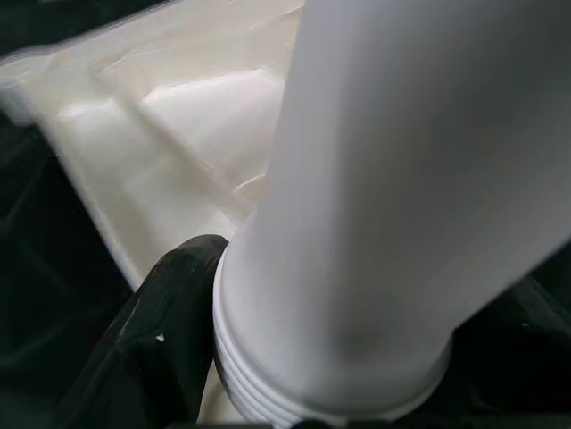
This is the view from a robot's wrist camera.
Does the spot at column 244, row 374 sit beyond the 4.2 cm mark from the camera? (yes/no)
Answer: yes
